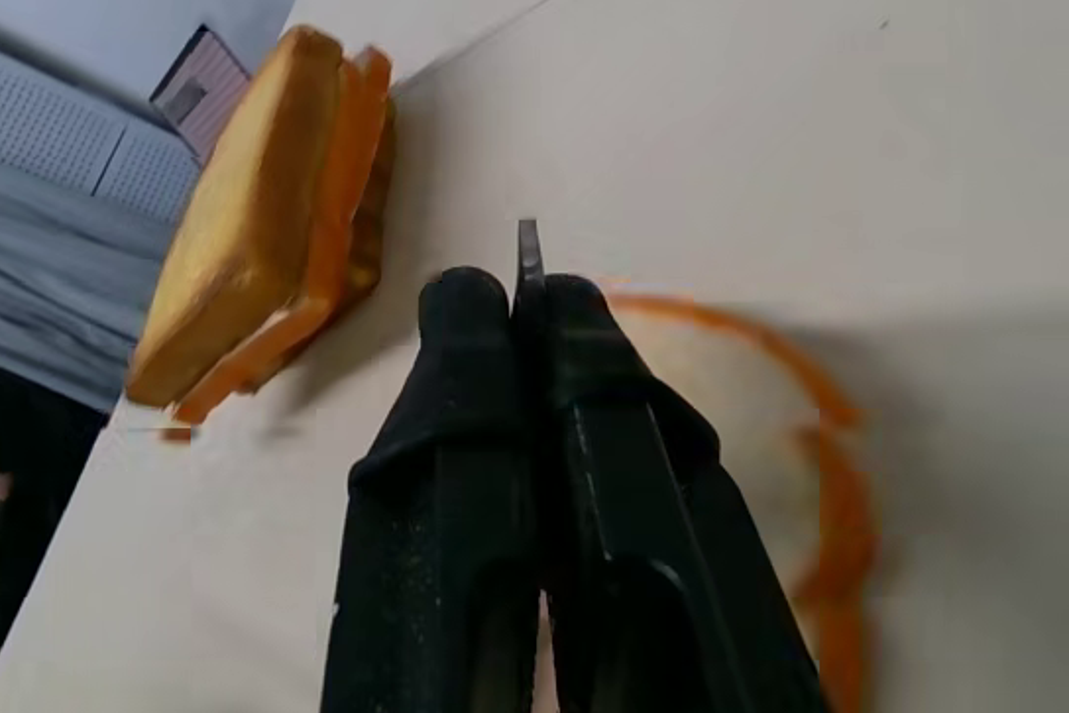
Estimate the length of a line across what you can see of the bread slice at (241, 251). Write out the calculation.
Actual size ≈ 14.2 cm
Opposite edges: (184, 395), (327, 37)
Apparent size = sqrt((327 - 184)^2 + (395 - 37)^2) = 386 px
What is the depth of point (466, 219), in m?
0.248
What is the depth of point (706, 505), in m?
0.063
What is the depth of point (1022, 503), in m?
0.094
